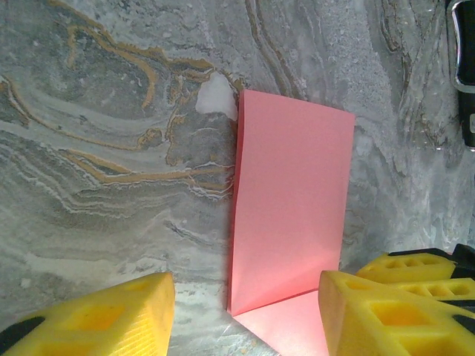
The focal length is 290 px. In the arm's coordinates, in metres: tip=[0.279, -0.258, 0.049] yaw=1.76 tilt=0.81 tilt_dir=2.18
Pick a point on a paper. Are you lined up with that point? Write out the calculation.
Paper: at (289, 200)
Going straight down, the gripper lands at: (185, 255)
Error right in the image ≈ 0.063 m
Error up in the image ≈ 0.013 m
Image right, in the arm's axes = (cos(yaw), sin(yaw)) = (cos(1.76), sin(1.76)) = (-0.188, 0.982)
Image up, in the arm's axes = (-sin(yaw), cos(yaw)) = (-0.982, -0.188)
Move = error right * image right + error up * image up = 0.063 * (-0.188, 0.982) + 0.013 * (-0.982, -0.188) = (-0.025, 0.059) m
Goal = tip + move = (0.279, -0.258) + (-0.025, 0.059) = (0.254, -0.199) m
Distance to move = sqrt((-0.025)^2 + 0.059^2) = 0.064 m
Lined up (within 0.02 m)? 0.064 >= 0.02, so no
